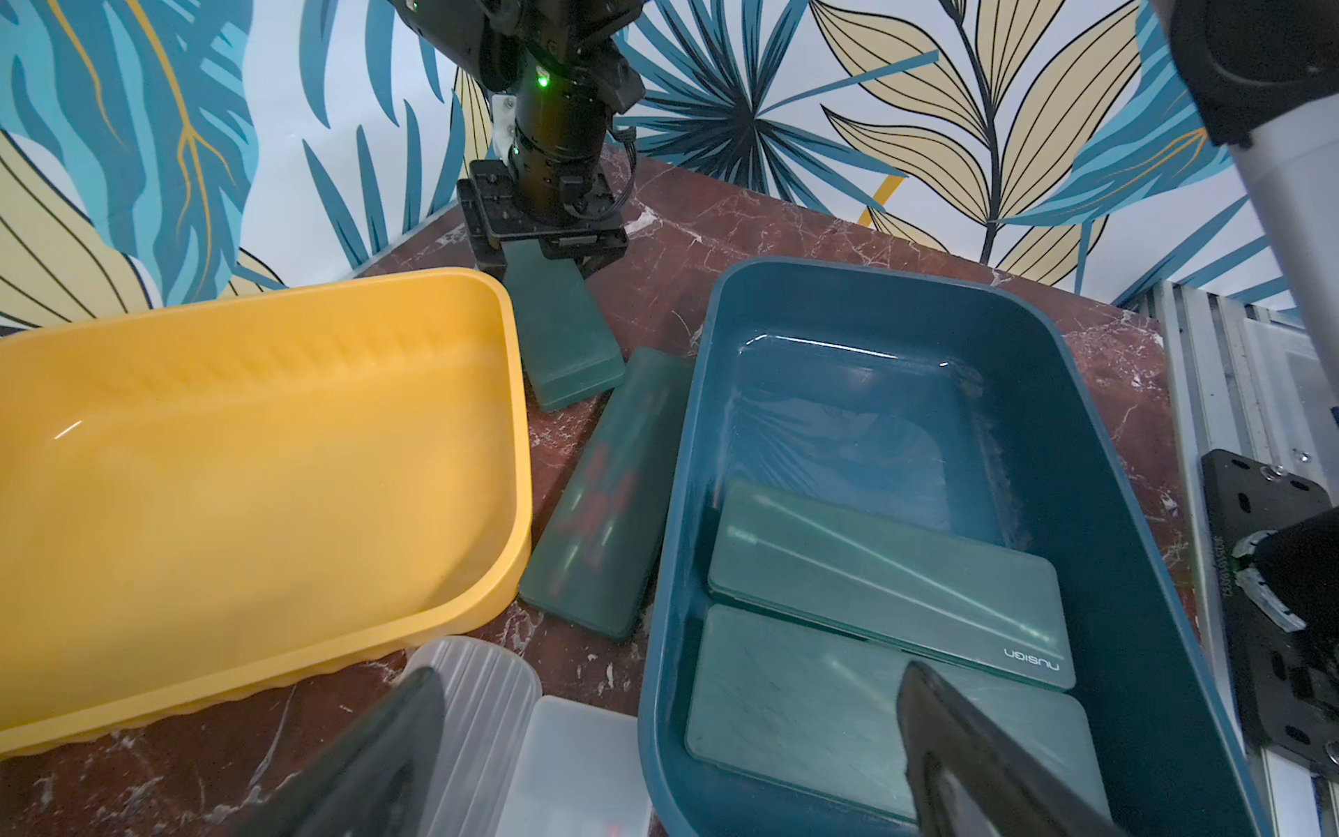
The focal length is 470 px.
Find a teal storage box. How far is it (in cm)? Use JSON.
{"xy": [886, 579], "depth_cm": 27.3}
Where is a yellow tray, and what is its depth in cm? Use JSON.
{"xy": [267, 460], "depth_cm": 33.4}
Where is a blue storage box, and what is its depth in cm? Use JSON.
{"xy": [890, 393], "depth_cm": 38.7}
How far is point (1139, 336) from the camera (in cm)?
44.0
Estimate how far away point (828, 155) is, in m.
0.558
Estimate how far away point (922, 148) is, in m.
0.509
